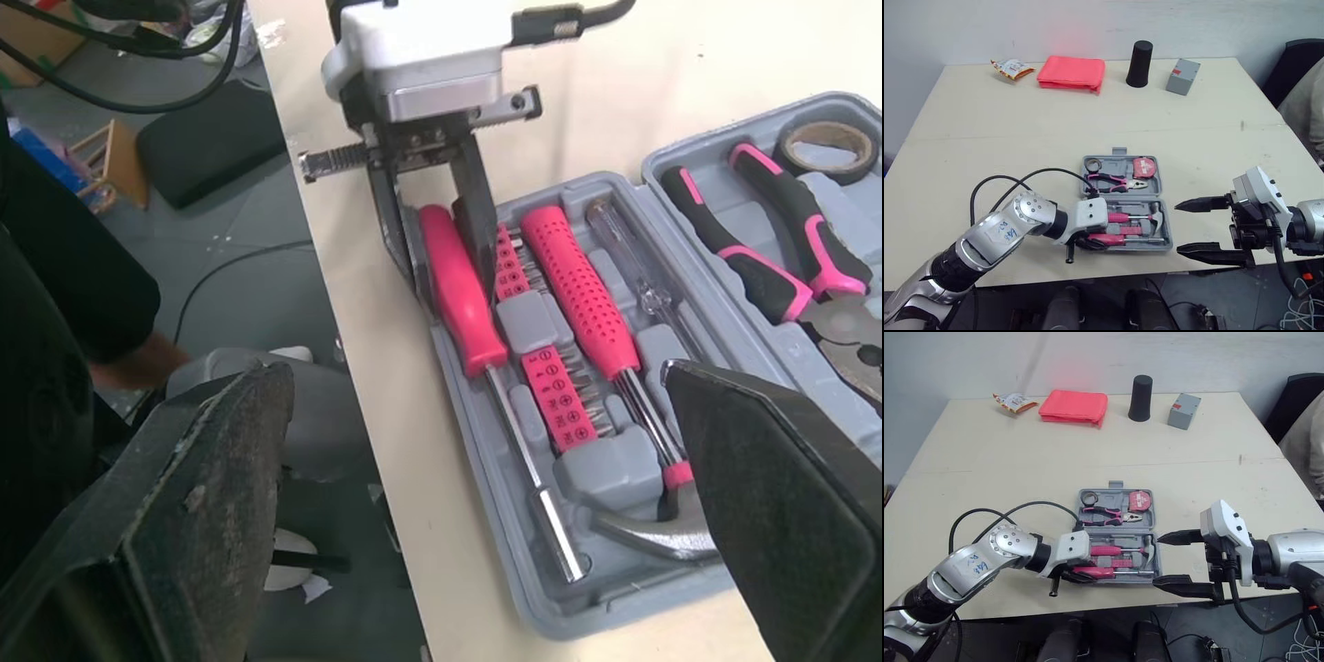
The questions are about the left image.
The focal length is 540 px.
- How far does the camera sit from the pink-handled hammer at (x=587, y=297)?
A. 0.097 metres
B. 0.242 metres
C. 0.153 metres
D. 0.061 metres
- B
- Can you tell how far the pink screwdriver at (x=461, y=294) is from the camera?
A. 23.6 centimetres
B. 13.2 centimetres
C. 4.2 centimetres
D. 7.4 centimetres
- A
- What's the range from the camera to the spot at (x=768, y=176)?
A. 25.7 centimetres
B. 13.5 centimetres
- A
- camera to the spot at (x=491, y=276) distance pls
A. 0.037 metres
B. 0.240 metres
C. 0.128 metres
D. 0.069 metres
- B
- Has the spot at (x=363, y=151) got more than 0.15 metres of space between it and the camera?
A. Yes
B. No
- A
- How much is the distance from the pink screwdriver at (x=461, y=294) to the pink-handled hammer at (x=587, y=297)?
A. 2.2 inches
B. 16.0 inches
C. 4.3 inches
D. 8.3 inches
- A
